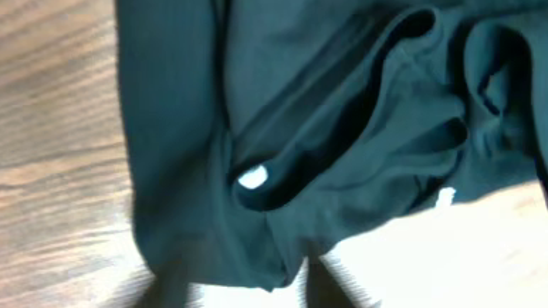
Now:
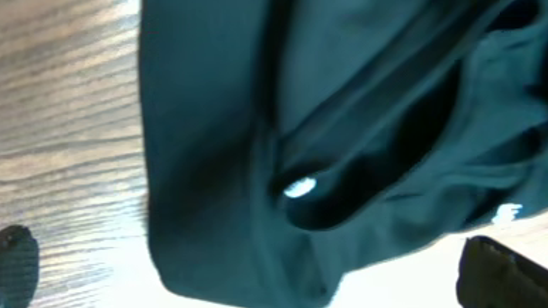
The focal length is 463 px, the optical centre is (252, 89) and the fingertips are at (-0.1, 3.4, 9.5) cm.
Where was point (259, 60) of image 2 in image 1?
[211, 75]
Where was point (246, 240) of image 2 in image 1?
[210, 225]
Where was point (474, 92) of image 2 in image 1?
[392, 92]
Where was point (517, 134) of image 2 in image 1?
[438, 126]
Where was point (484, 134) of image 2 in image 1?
[407, 126]
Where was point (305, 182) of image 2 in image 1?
[256, 173]
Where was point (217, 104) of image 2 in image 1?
[183, 114]
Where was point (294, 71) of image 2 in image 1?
[235, 83]
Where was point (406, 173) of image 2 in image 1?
[337, 161]
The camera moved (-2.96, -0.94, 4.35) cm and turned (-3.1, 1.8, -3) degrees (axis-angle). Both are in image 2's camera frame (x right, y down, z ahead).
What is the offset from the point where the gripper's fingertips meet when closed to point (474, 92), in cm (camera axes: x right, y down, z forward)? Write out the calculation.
Same point in image 1: (392, 92)
Lens distortion: small
With the camera's turn undone = (392, 92) rotated by (3.1, -1.8, 3) degrees = (377, 74)
Shift in x = 377 - 474 = -97 px
Pixels from centre = 377 - 252 = 125 px
Depth = (focal length · move right - pixels from centre · move ahead) / shift = (463 · (-2.96) - 125 · 4.35) / (-97) = (-1370.48 - 543.75) / (-97) = -1914.23 / (-97) = 19.7 cm
Right of the camera = (x - centre x) · depth / focal length = (474 - 252) · 19.7 / 463 = 9.4 cm
Down from the camera = (y - centre y) · depth / focal length = (92 - 89) · 19.7 / 463 = 0.1 cm
From the fingertips = (right, down, depth) - fingertips = (9.4, 0.1, 19.7) - (-0.1, 3.4, 9.5) = (9.5, -3.3, 10.2) cm
Is that point where the fingertips would close? no
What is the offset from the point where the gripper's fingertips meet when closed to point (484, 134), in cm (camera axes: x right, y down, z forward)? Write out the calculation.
Same point in image 1: (407, 126)
Lens distortion: small
With the camera's turn undone = (407, 126) rotated by (3.1, -1.8, 3) degrees = (389, 108)
Shift in x = 389 - 484 = -95 px
Pixels from centre = 389 - 252 = 137 px
Depth = (focal length · move right - pixels from centre · move ahead) / shift = (463 · (-2.96) - 137 · 4.35) / (-95) = (-1370.48 - 595.95) / (-95) = -1966.43 / (-95) = 20.7 cm
Right of the camera = (x - centre x) · depth / focal length = (484 - 252) · 20.7 / 463 = 10.4 cm
Down from the camera = (y - centre y) · depth / focal length = (134 - 89) · 20.7 / 463 = 2.0 cm
From the fingertips = (right, down, depth) - fingertips = (10.4, 2.0, 20.7) - (-0.1, 3.4, 9.5) = (10.5, -1.4, 11.2) cm
Is that point where the fingertips would close? no
